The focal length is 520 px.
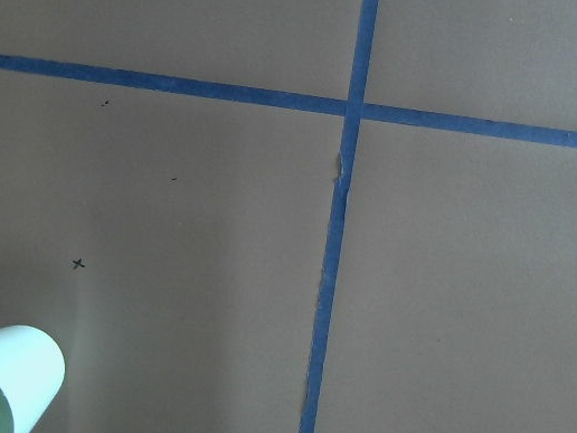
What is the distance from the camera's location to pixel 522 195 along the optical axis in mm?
334

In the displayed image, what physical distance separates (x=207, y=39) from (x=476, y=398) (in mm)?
295

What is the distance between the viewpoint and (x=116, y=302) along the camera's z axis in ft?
1.127

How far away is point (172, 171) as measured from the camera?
336 mm

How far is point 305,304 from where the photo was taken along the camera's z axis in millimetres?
342

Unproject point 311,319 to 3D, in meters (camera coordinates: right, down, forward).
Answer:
(0.015, 0.068, 0.343)

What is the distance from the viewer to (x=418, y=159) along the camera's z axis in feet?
1.094

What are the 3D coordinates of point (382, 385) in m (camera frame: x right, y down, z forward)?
(0.063, 0.113, 0.346)

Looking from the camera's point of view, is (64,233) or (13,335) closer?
(13,335)

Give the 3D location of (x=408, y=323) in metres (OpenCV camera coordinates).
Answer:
(0.080, 0.071, 0.342)

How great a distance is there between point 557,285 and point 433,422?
123 millimetres

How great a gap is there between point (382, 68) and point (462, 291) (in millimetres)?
154

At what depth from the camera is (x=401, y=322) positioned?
342 mm

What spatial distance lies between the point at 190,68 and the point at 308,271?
0.494 feet

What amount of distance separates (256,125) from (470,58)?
5.60 inches

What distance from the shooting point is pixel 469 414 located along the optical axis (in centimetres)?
34.6

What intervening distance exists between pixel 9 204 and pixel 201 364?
0.164 meters

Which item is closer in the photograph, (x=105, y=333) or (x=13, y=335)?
(x=13, y=335)

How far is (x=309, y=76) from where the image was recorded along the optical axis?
0.330m

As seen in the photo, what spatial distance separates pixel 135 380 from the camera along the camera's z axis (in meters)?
0.347
